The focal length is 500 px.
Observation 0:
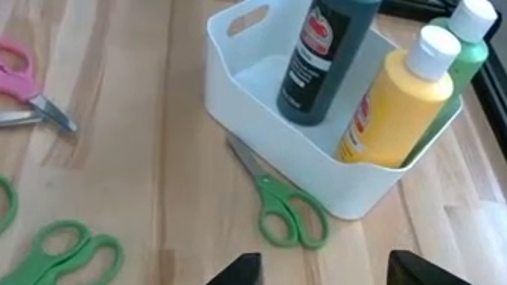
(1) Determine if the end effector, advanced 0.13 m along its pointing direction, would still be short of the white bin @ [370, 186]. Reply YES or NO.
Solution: YES.
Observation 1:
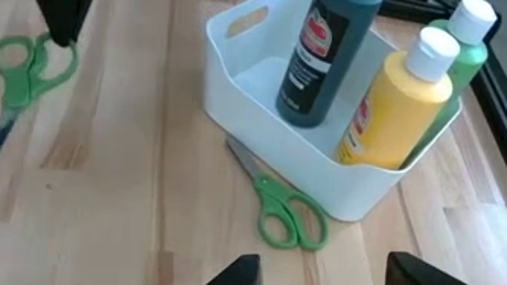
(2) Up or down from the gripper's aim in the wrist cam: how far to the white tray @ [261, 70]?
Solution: Up by 0.002 m.
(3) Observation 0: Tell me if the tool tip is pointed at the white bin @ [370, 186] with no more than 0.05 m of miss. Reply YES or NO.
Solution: NO.
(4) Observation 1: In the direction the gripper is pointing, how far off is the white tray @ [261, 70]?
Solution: About 0.404 m.
